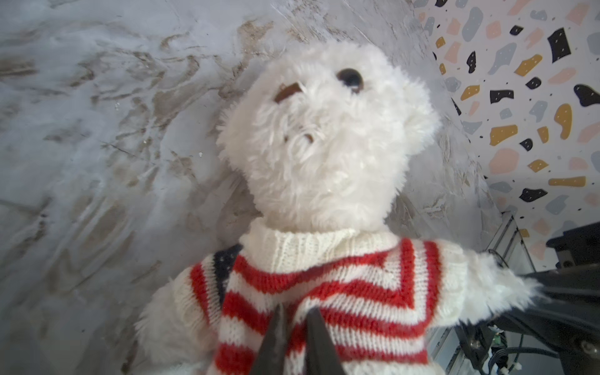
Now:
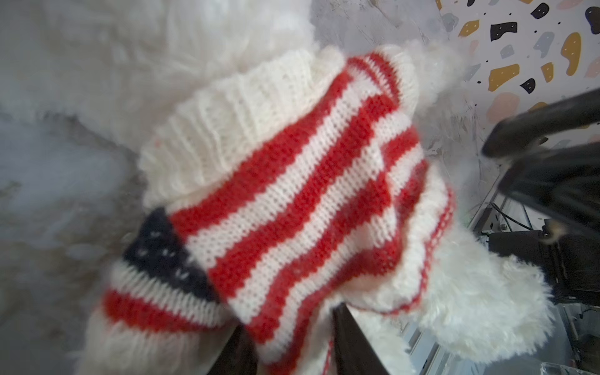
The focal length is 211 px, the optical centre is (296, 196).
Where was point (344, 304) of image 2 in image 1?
moved
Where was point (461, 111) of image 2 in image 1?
[464, 166]
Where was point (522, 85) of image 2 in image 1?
[521, 143]
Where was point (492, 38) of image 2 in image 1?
[492, 101]
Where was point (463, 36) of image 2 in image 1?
[466, 97]
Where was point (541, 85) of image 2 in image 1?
[538, 145]
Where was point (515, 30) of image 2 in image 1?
[512, 96]
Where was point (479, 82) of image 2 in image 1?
[481, 136]
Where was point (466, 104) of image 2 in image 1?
[468, 160]
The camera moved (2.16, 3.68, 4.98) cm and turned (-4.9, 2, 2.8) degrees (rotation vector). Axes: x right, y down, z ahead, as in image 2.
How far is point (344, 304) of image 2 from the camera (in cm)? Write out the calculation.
Same point in image 1: it moved, so can't triangulate
Depth by eye ≈ 7.4 cm
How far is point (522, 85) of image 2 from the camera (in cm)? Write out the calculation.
Same point in image 1: (521, 143)
Lens distortion: small, but non-square pixels can throw off triangulation
Depth by eye ≈ 44.7 cm
